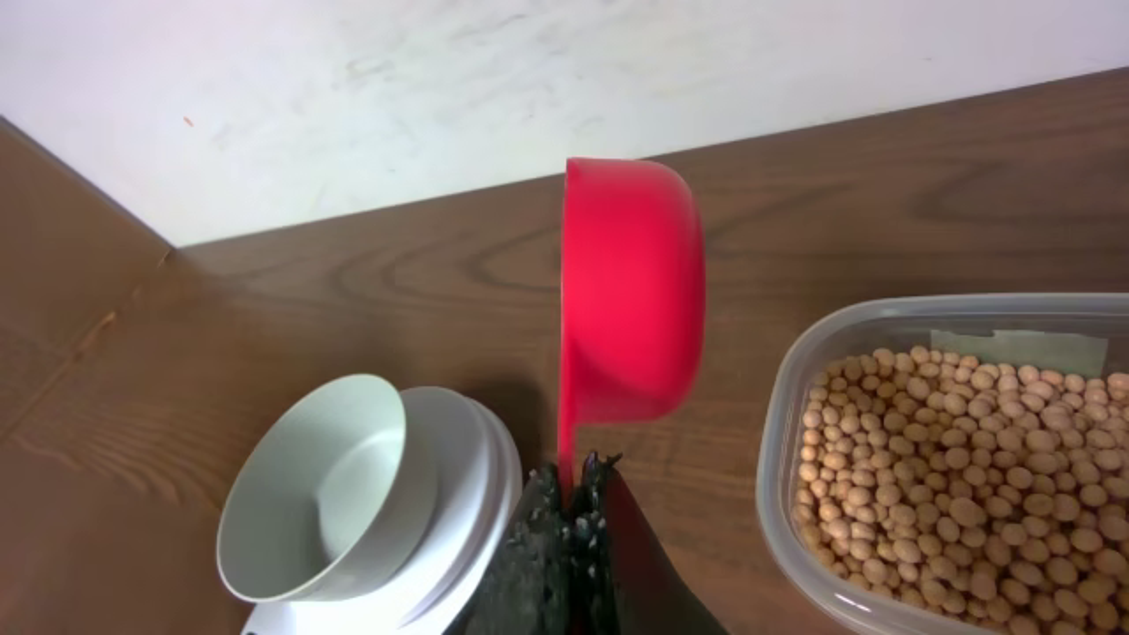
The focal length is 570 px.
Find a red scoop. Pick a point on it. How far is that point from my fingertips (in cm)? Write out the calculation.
Where the fingertips would meet: at (557, 524), depth ≈ 9.5 cm
Red scoop: at (632, 270), depth ≈ 9.6 cm
Forward = object depth - fingertip depth = 9.6 - 9.5 = 0.1 cm
Right of the fingertips ≈ 1.2 cm
Down from the fingertips ≈ -4.2 cm
Distance = √(forward² + right² + down²) = √(0.1² + 1.2² + (-4.2)²) = 4.4 cm
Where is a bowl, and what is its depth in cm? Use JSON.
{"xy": [330, 500], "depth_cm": 33.2}
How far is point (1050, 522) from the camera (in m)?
0.165
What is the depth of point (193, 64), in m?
0.561
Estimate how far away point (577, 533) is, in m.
0.078
